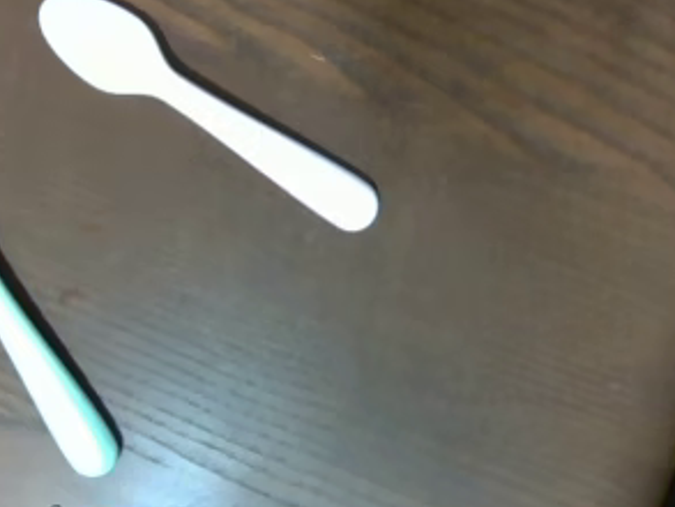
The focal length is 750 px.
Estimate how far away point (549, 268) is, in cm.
32.9
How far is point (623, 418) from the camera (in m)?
0.335
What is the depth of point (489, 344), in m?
0.331
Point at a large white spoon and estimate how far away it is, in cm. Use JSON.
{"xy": [97, 35], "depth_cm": 31.2}
